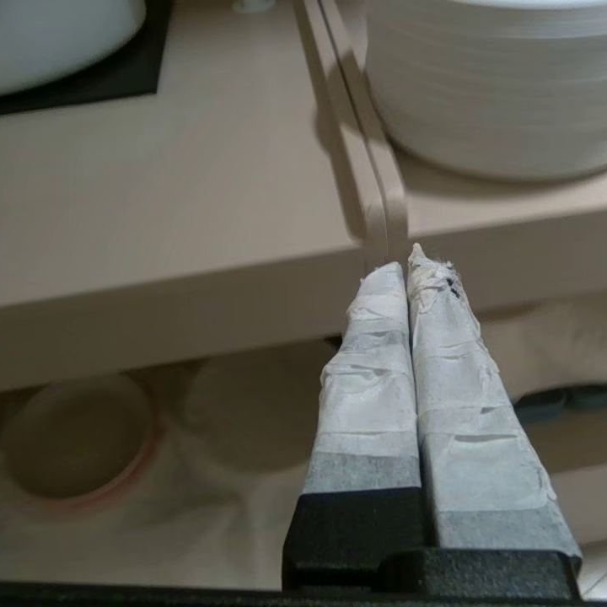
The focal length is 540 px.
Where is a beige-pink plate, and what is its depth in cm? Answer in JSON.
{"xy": [76, 437], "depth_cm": 75.1}
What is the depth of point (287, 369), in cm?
79.8
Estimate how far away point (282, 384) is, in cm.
78.4
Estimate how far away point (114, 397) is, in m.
0.779
